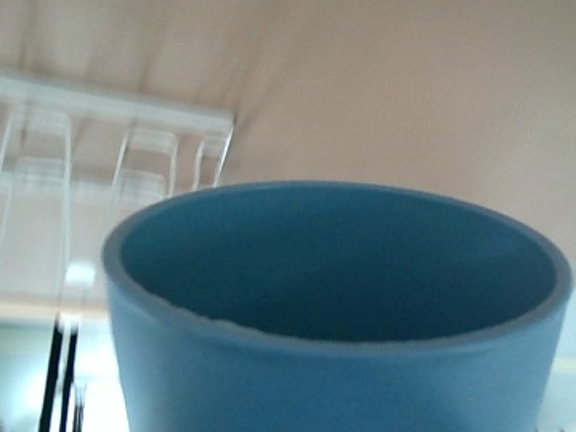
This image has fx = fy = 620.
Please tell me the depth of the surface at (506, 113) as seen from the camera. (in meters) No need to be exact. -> 0.57 m
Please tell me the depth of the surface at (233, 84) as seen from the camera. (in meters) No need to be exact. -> 0.54 m
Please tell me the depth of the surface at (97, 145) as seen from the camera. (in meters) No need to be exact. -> 0.60 m
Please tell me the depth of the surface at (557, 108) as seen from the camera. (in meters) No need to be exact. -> 0.56 m
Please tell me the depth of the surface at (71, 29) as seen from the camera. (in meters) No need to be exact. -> 0.49 m
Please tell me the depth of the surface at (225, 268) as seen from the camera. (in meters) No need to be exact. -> 0.13 m
